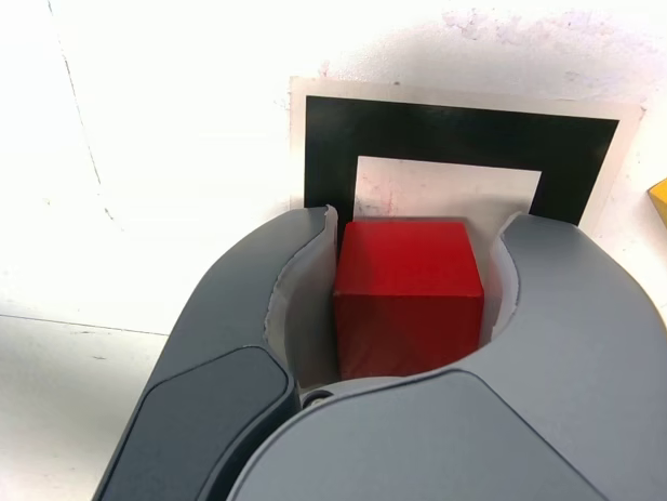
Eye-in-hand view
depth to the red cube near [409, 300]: 0.11 metres
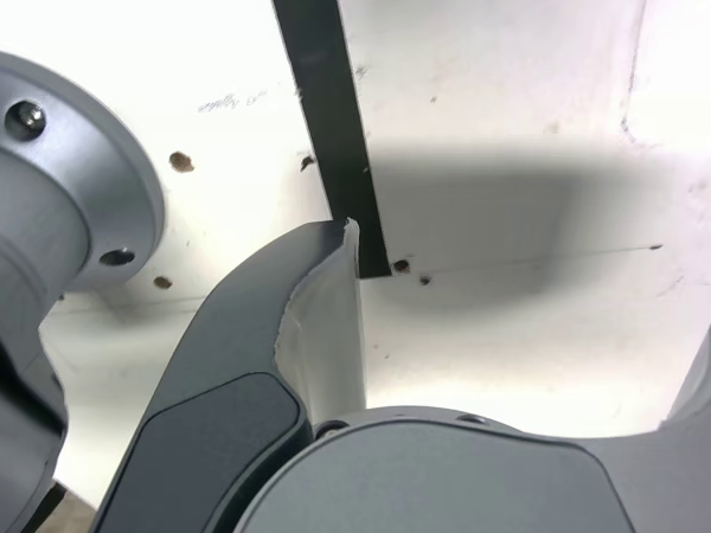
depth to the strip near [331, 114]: 0.17 metres
